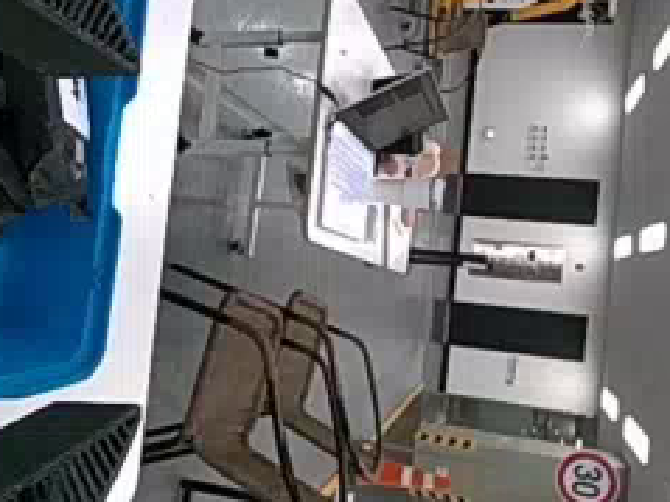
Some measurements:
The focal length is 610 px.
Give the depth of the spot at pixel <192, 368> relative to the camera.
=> 2.26 meters
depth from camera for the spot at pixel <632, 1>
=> 8.62 meters
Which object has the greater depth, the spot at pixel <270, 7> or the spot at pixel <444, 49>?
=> The spot at pixel <444, 49>
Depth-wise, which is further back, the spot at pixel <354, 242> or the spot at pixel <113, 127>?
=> The spot at pixel <354, 242>
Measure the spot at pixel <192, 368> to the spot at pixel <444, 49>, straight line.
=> 3.35 meters
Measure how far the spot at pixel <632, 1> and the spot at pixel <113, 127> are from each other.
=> 10.01 meters
